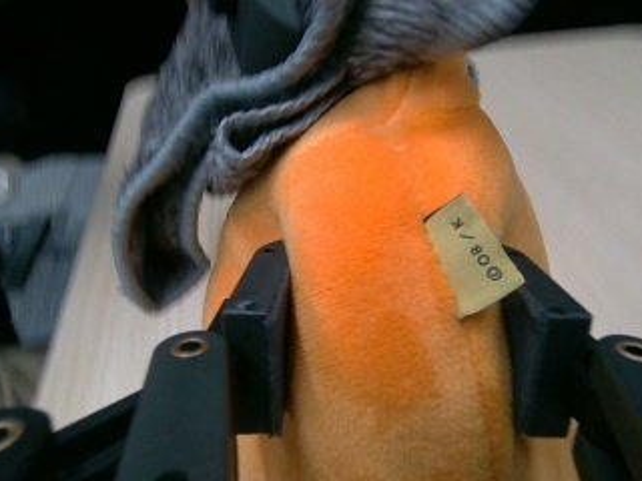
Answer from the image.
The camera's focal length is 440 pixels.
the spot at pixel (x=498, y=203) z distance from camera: 0.08 metres.
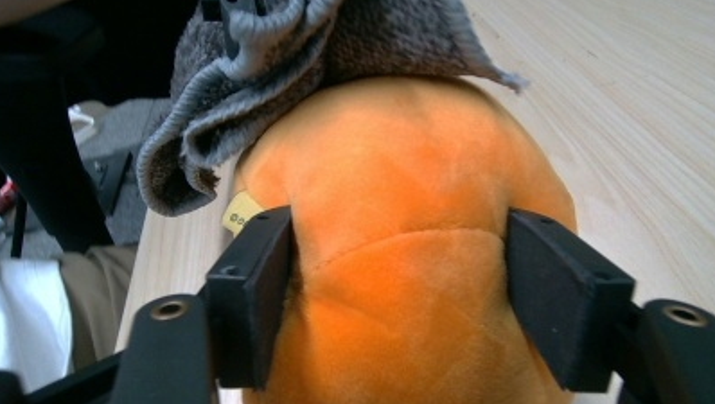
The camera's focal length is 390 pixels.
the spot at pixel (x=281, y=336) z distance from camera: 0.08 metres.
